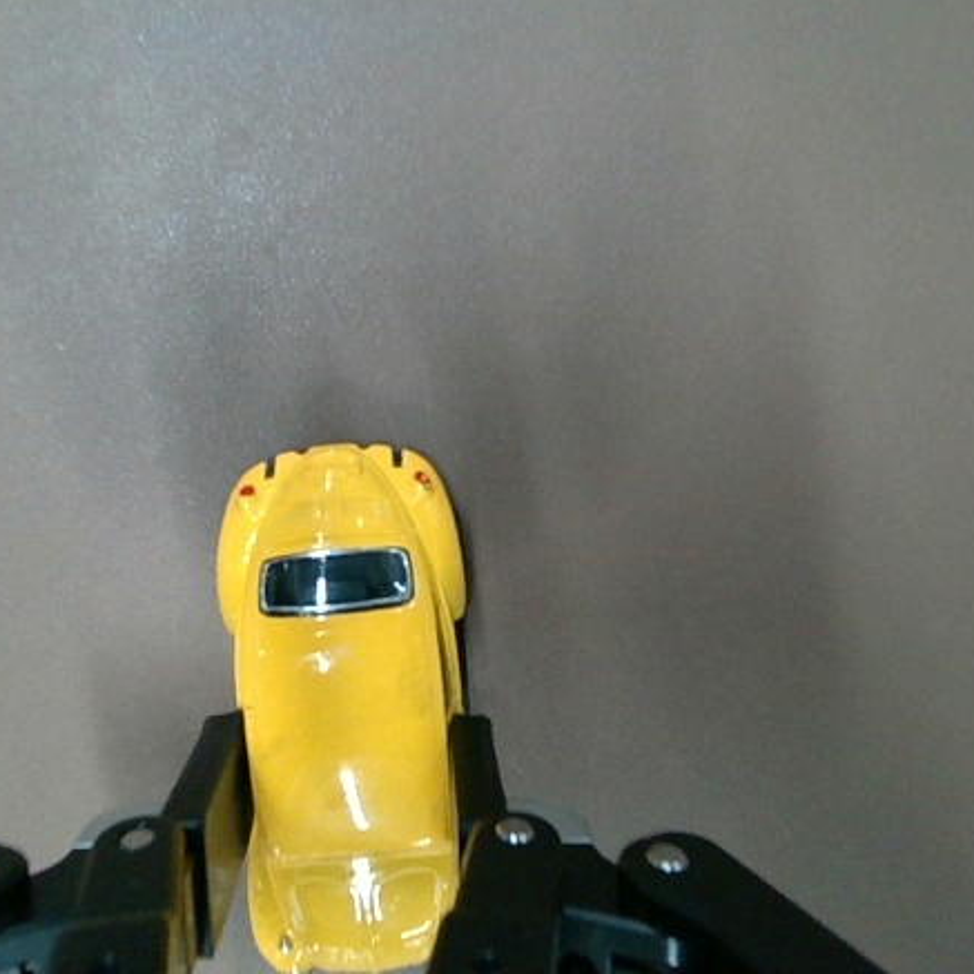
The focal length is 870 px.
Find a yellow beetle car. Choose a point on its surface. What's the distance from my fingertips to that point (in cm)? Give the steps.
Where the fingertips would meet: pixel (349, 756), depth: about 16.4 cm
Yellow beetle car: pixel (339, 540), depth: about 14.9 cm
Forward = object depth - fingertip depth = 14.9 - 16.4 = -1.5 cm
Right of the fingertips: about -0.1 cm
Down from the fingertips: about -4.3 cm
Straight-line distance = sqrt(forward^2 + right^2 + down^2) = sqrt((-1.5)^2 + (-0.1)^2 + (-4.3)^2) = 4.6 cm
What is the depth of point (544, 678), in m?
0.183
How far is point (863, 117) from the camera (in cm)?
17.1
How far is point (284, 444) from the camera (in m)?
0.176
